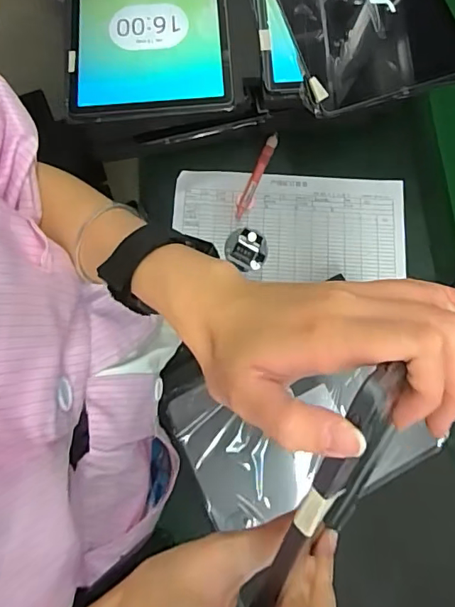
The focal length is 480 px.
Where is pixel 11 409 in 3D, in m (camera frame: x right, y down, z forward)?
(-0.106, 0.044, 0.267)

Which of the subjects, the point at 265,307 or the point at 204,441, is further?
the point at 204,441

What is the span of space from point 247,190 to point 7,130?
347 mm

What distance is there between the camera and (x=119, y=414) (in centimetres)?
44.4

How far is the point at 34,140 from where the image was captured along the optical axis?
32.5 centimetres

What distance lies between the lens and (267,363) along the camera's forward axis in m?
0.226

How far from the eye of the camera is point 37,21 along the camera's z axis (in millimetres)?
1494

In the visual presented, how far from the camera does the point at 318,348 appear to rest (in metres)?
0.214

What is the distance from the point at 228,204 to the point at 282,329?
0.413m

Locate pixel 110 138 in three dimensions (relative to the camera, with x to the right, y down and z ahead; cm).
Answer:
(-13.7, -19.6, 53.2)

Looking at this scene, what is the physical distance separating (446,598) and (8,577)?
1.526 ft

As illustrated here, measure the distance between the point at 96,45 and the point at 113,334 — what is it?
0.939ft

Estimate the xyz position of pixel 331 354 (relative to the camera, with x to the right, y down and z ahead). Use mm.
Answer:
(42, 16, 212)

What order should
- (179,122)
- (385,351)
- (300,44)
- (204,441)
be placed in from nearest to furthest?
(385,351) → (300,44) → (179,122) → (204,441)

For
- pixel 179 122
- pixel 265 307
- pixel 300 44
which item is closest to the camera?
pixel 265 307

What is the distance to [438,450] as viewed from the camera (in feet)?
1.914

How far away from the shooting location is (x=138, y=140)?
1.782ft

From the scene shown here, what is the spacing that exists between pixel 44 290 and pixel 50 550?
12.7 cm

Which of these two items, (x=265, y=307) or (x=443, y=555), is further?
(x=443, y=555)

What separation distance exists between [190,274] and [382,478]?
401 mm

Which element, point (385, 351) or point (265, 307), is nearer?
point (385, 351)

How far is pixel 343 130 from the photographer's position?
0.602 metres

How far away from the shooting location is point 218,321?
0.259m
